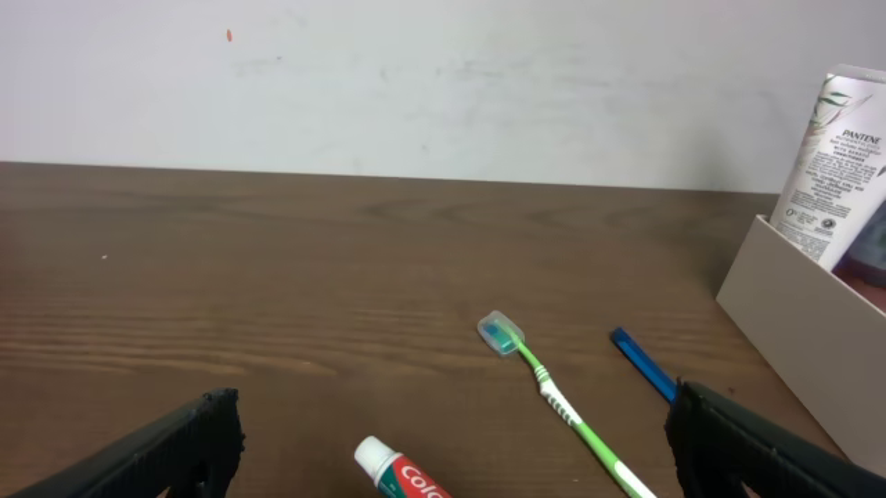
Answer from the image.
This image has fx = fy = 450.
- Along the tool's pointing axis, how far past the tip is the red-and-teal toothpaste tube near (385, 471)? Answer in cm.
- roughly 9.0 cm
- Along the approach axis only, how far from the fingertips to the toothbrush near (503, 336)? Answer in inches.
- roughly 8.3 in
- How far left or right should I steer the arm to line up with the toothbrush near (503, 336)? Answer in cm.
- 4.4 cm to the right
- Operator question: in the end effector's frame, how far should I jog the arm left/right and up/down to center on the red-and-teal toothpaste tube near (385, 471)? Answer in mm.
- 31 mm to the left, 137 mm down
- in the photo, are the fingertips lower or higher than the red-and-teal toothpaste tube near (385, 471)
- higher
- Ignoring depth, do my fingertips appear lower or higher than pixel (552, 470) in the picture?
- higher
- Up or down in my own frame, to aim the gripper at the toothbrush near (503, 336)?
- down
